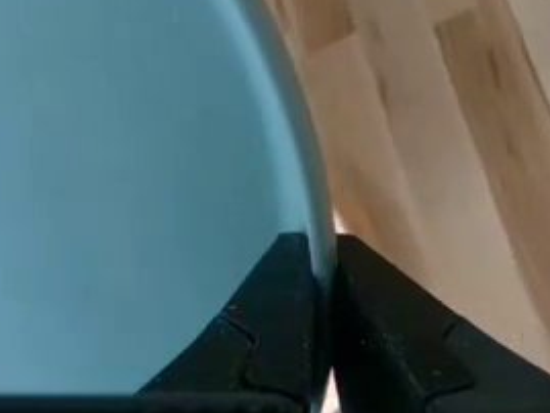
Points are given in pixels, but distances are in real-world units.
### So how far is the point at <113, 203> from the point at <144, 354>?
~3.1 centimeters

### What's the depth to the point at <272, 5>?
~44.1 centimeters

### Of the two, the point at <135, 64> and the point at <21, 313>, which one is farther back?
the point at <21, 313>

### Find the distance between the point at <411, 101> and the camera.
~38.6 centimeters

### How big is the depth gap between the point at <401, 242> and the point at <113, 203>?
~26.5 centimeters

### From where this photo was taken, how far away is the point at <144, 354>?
~13.1 centimeters

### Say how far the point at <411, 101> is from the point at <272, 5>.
~12.4 centimeters

